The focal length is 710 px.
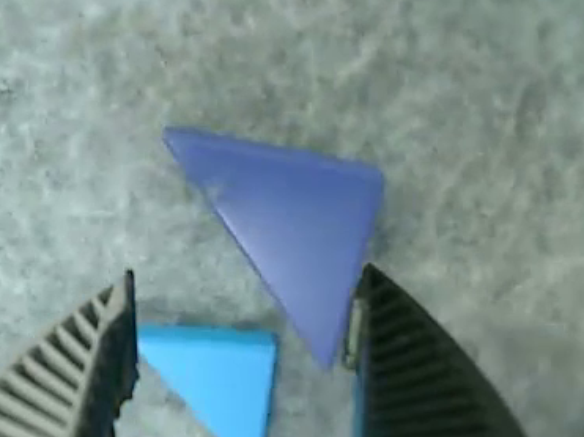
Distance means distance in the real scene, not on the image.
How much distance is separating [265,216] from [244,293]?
2.0cm

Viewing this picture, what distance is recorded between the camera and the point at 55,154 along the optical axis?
0.138 meters

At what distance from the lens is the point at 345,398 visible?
6.29 inches

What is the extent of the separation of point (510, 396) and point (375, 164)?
6.2 centimetres

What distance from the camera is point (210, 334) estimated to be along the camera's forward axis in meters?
0.147

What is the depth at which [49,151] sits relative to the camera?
13.8 centimetres

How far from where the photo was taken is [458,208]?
5.97 inches

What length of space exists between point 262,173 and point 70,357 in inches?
2.20

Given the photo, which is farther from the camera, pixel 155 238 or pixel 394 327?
pixel 155 238

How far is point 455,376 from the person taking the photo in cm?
9.8

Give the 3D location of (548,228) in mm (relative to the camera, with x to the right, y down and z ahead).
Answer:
(53, 2, 155)

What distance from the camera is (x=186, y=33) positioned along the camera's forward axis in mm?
137

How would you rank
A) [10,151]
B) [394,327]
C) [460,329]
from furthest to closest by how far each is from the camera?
[460,329] > [10,151] > [394,327]

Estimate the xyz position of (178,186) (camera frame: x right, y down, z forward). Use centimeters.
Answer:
(-2.3, -0.7, 14.3)

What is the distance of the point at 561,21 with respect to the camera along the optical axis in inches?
5.73

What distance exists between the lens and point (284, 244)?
5.58 inches

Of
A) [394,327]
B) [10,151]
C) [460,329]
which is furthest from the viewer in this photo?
[460,329]

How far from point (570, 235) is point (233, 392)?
0.254ft

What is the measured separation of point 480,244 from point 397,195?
0.068 ft

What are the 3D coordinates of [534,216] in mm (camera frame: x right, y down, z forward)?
(50, 0, 154)

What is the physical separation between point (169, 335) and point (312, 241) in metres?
0.035
